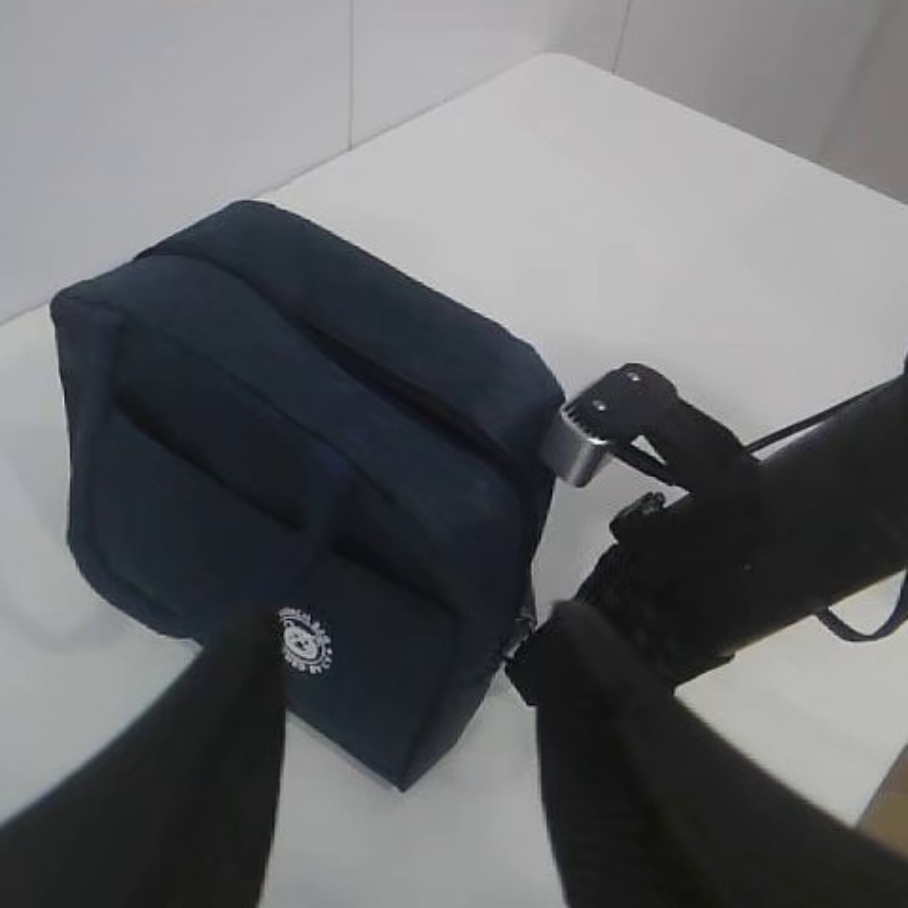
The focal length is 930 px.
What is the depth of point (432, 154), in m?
0.77
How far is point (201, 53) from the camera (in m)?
0.59
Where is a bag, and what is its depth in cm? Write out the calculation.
Location: (301, 415)
Edges: (52, 301), (527, 608)
Size in pixels = √((527 − 52)² + (608 − 301)²) = 566 px
Physical size ≈ 21.7 cm
Depth = focal length × physical size ÷ size in pixels = 930 × 21.7 ÷ 566 = 35.7 cm
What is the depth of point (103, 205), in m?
0.60
